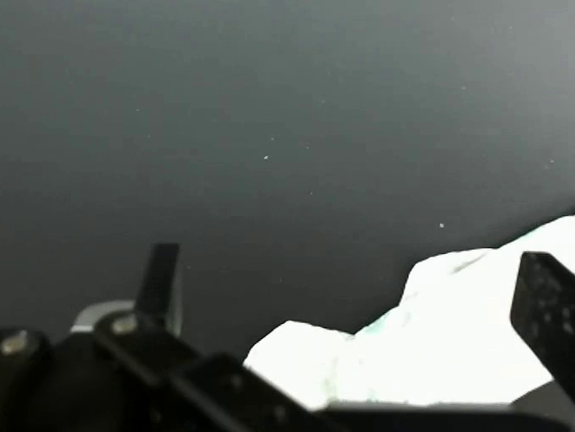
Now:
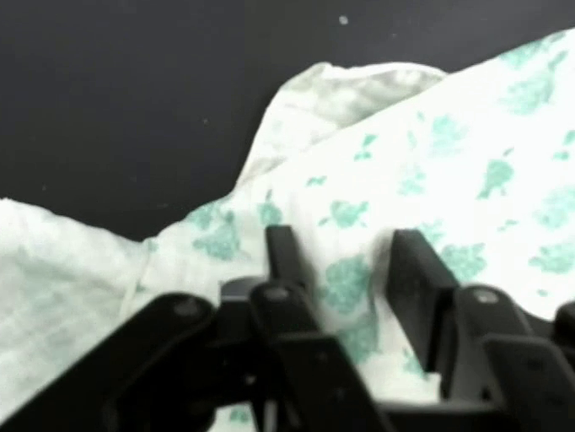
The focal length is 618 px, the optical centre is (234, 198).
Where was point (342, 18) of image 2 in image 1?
[441, 223]
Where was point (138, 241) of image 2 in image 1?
[355, 332]
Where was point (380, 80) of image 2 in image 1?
[463, 253]
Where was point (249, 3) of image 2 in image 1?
[394, 220]
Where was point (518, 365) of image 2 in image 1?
on the gripper
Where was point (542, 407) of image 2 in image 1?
on the gripper
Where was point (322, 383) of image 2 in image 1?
on the gripper
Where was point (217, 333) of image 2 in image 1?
on the gripper
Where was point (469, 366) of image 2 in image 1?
on the gripper
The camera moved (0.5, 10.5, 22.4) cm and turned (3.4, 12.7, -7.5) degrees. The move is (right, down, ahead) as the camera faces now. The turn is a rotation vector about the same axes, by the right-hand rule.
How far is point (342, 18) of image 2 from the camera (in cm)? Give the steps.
In image 1: (441, 223)
Lens distortion: small
Corrected for the turn = (441, 223) rotated by (-3.4, -12.7, 7.5) degrees = (291, 275)
Shift in y = 275 - 18 = 257 px
Pixels from centre = 275 - 198 = 77 px
Depth = (focal length × move down - pixels from centre × move ahead) / shift = (618 × 10.5 - 77 × 22.4) / 257 = (6489 - 1724.8) / 257 = 4764.2 / 257 = 18.5 cm
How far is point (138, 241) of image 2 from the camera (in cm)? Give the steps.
In image 1: (355, 332)
Lens distortion: small
Corrected for the turn = (355, 332) rotated by (-3.4, -12.7, 7.5) degrees = (197, 374)
Shift in y = 374 - 241 = 133 px
Pixels from centre = 374 - 198 = 176 px
Depth = (focal length × move down - pixels from centre × move ahead) / shift = (618 × 10.5 - 176 × 22.4) / 133 = (6489 - 3942.4) / 133 = 2546.6 / 133 = 19.1 cm
